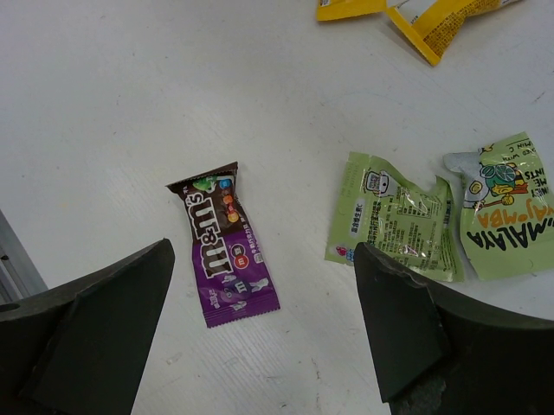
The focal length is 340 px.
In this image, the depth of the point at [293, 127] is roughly 12.1 in.
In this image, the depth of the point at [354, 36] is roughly 12.6 in.
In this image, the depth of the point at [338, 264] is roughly 10.8 in.
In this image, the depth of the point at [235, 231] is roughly 10.9 in.
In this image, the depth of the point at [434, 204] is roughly 10.0 in.
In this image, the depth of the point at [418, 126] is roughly 11.5 in.
